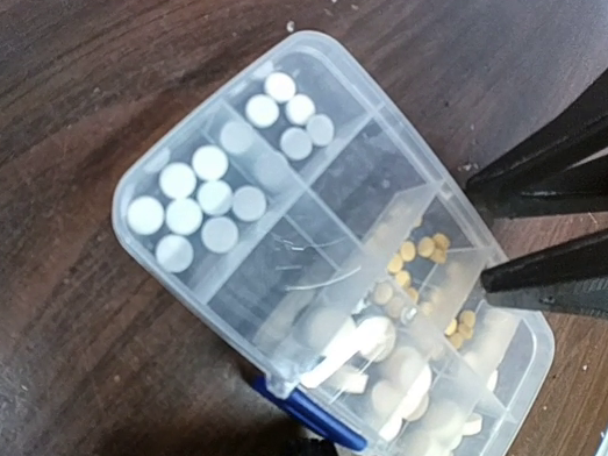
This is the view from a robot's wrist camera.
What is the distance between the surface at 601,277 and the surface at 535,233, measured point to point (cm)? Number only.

8.5

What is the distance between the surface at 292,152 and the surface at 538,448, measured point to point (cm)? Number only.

16.7

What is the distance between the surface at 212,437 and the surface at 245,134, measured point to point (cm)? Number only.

7.3

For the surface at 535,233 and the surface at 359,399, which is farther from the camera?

surface at 535,233

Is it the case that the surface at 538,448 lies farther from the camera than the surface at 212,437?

Yes

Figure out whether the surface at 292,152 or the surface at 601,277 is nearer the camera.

surface at 601,277

